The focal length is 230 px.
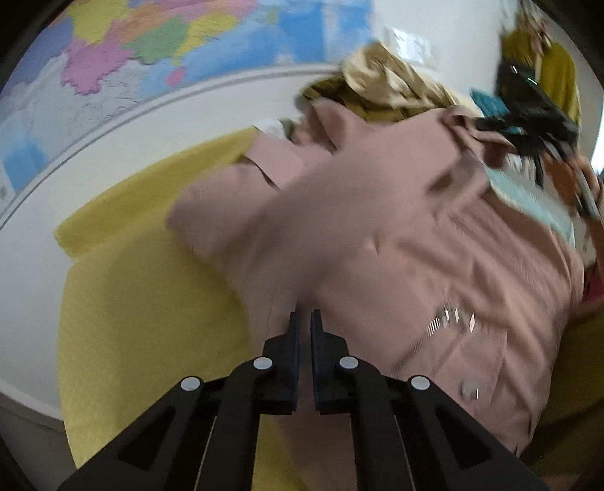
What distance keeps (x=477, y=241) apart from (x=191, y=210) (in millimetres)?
302

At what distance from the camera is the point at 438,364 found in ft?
0.472

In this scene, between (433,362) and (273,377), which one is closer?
(273,377)

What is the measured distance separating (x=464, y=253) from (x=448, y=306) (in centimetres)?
6.6

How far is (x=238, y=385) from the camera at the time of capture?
68 mm

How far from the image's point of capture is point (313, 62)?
0.324 meters

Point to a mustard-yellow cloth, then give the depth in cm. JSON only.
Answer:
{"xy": [150, 302], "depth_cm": 20.4}

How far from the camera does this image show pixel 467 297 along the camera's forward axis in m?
0.171

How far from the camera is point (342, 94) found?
0.348 meters

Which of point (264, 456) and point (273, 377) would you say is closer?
point (273, 377)

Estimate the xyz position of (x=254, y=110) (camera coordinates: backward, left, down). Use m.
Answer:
(-0.349, 0.086, -0.270)

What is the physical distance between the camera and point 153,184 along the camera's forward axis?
12.55 inches

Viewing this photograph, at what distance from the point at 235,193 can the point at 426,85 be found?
17.16 inches

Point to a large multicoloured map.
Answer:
[150, 49]

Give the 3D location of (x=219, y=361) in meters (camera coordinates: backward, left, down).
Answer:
(-0.168, 0.067, 0.081)

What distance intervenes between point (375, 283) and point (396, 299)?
0.024 m

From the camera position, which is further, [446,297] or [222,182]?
[222,182]

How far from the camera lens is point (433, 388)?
0.202 feet

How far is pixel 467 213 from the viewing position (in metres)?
0.234
